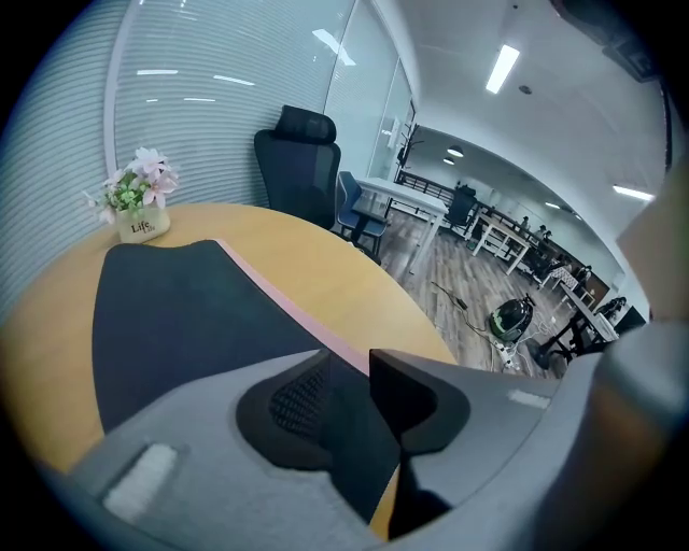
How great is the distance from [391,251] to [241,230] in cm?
202.2

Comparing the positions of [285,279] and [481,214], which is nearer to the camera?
[285,279]

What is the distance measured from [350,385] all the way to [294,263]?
0.19 m

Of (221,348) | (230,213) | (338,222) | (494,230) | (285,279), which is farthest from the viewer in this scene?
(494,230)

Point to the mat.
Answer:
(194, 313)

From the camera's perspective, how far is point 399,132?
214.8 centimetres

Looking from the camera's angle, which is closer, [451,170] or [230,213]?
[230,213]

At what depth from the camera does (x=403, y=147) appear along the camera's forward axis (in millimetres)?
2134

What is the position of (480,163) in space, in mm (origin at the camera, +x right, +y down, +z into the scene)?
(3290, -2692, 2863)

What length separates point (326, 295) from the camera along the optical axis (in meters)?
0.21

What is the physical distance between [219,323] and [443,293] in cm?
195.8

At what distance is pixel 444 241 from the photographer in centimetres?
299.2

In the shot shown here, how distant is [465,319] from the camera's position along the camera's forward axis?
141.9 centimetres

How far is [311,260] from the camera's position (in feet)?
0.86

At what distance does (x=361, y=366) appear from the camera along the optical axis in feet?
0.46

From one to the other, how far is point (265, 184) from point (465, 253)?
3.50 m

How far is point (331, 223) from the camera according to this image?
1.04 meters

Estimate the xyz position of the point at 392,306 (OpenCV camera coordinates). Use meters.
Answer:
(0.062, 0.048, 0.217)
